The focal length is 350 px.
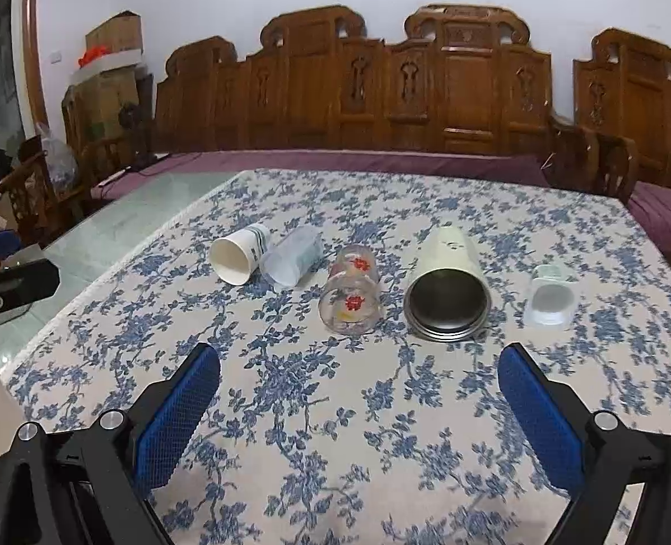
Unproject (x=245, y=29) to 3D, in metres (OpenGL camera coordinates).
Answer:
(-0.488, 1.229, -1.410)

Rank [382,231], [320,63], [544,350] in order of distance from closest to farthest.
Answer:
[544,350] → [382,231] → [320,63]

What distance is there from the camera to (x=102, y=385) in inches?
13.04

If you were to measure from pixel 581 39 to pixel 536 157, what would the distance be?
0.595 m

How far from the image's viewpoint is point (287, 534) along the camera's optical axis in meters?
0.206

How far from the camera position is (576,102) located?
1030 mm

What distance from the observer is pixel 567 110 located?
1.094m

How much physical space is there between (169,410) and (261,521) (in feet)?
0.680

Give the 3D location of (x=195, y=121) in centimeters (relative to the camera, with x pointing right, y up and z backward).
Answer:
(-79.9, 83.1, -169.3)

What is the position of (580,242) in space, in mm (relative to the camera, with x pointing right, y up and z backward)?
(420, 46, -484)

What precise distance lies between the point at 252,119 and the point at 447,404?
1.637 m

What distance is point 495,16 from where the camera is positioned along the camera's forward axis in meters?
0.990

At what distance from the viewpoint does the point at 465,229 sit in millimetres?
552

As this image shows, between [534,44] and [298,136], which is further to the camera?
[298,136]

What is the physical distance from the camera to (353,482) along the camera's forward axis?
241 mm

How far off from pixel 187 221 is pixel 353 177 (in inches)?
15.65

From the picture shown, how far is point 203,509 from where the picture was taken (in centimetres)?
22.1

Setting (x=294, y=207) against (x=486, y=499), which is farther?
(x=294, y=207)

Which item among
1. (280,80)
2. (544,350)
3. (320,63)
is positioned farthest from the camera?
(280,80)

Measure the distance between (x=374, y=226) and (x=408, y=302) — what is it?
0.853ft

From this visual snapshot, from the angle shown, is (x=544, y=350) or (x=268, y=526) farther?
(x=544, y=350)

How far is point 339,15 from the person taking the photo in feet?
3.993

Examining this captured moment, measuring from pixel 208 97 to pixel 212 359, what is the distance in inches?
75.02
